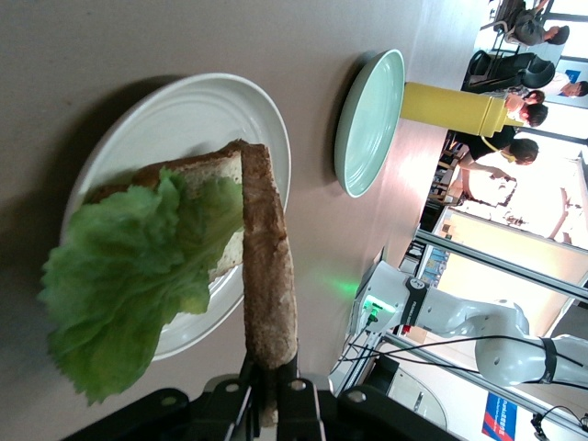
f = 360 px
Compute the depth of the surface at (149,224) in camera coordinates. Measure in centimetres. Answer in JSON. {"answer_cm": 17.4}
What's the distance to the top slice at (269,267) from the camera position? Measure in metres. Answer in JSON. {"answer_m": 0.130}
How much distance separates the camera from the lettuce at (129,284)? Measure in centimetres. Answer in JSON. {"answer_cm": 17.6}
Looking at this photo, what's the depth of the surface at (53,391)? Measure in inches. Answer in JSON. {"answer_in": 8.3}
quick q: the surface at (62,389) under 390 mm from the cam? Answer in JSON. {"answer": true}
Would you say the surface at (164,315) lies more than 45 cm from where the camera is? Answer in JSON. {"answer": false}
